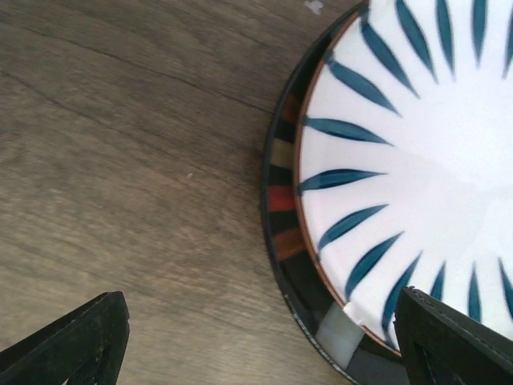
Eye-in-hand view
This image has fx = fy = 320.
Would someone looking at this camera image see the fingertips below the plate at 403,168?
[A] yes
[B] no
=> [A] yes
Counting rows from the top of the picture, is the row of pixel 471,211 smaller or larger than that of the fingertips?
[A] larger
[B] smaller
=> [B] smaller
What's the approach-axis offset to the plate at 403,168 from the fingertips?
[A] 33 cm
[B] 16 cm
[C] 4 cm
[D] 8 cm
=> [D] 8 cm
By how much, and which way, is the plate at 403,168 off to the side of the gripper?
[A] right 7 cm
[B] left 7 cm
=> [A] right 7 cm
